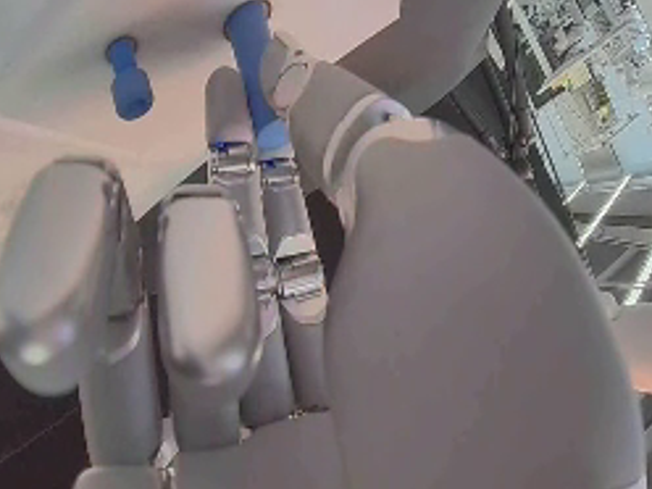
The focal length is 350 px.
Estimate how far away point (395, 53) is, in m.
0.300
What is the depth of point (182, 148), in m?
0.196
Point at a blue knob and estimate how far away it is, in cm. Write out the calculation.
Location: (132, 95)
Edges: (121, 37), (137, 117)
Size in the image = sqrt((137 - 121)^2 + (117 - 37)^2) = 82 px
Real size ≈ 2.3 cm
Depth = focal length * real size / size in the image = 350 * 2.3 / 82 = 9.8 cm
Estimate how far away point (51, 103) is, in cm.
9.7
